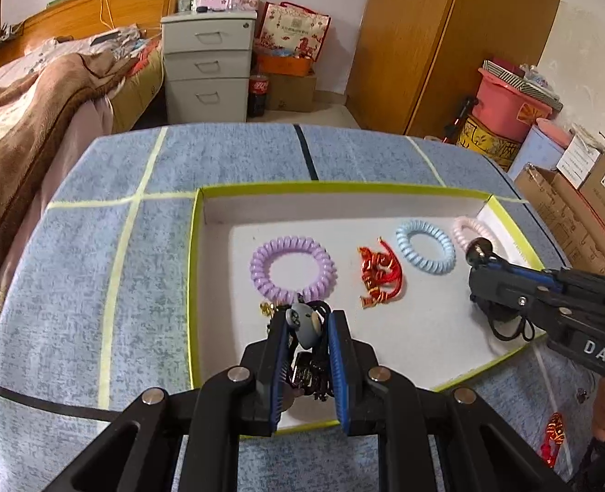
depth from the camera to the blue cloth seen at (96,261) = 6 in.
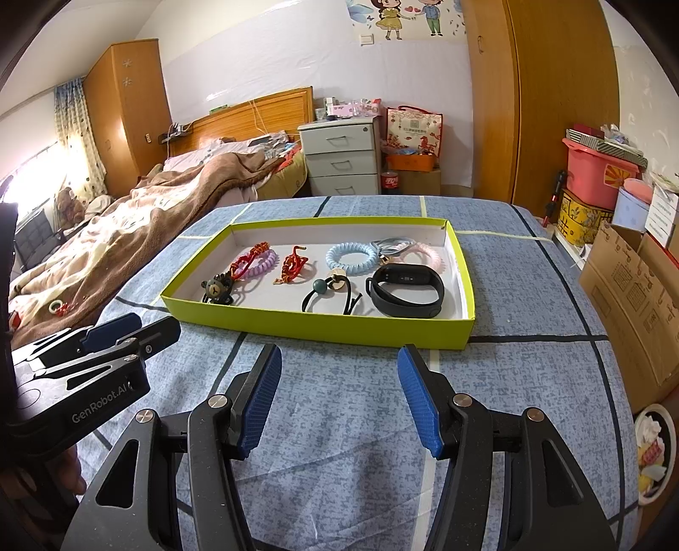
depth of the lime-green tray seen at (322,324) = 7 in.
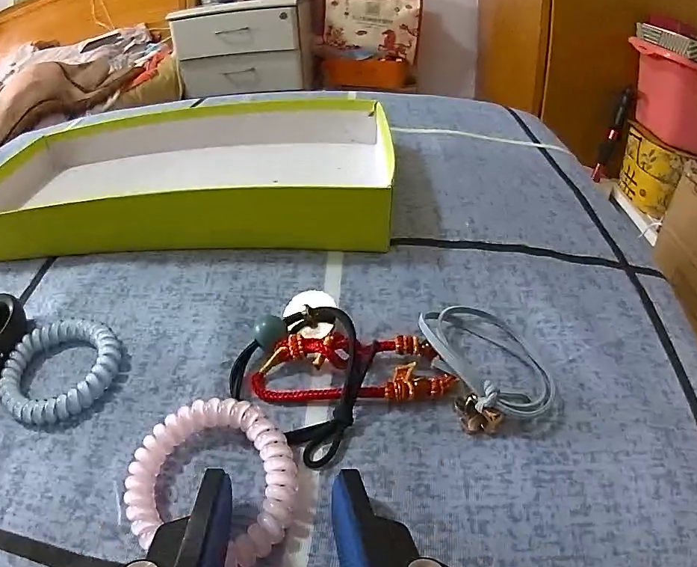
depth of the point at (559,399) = 6 in.
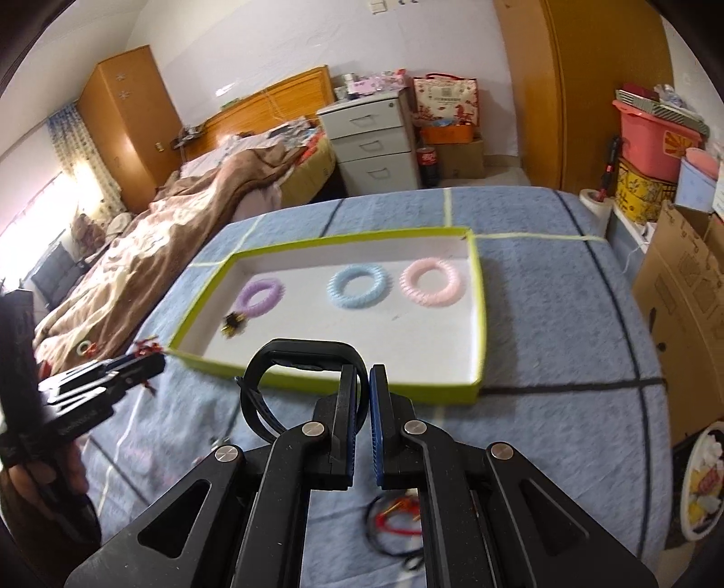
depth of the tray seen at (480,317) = 6 in.
